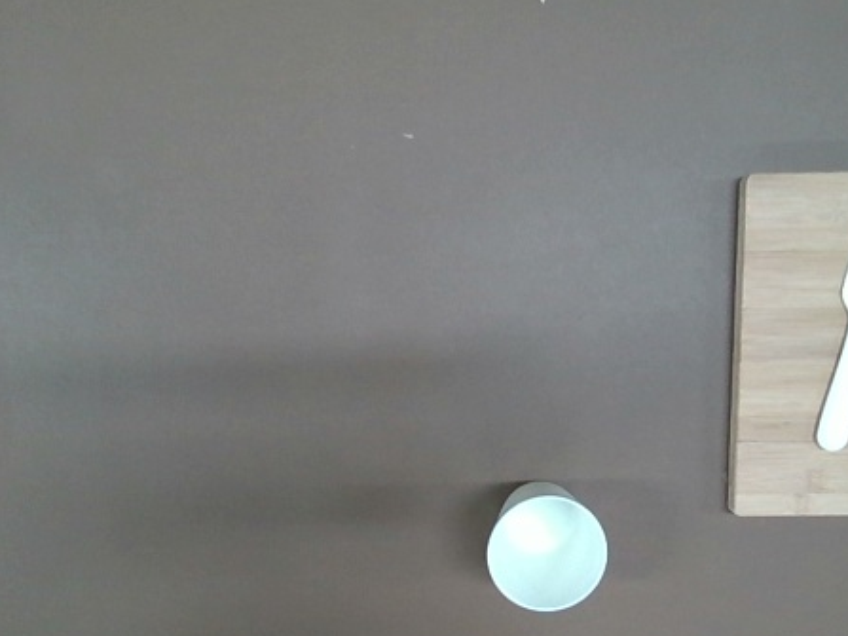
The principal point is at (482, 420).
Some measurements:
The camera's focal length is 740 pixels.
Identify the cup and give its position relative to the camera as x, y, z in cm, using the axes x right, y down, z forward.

(4.7, 9.3, 52.9)

